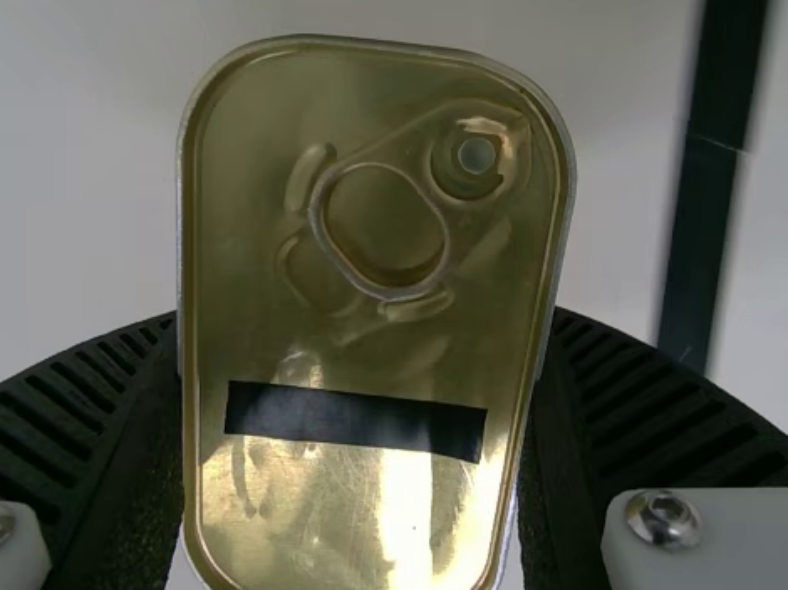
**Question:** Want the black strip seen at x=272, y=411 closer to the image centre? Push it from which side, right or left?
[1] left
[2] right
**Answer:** 1

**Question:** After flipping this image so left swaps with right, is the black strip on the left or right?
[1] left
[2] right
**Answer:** 2

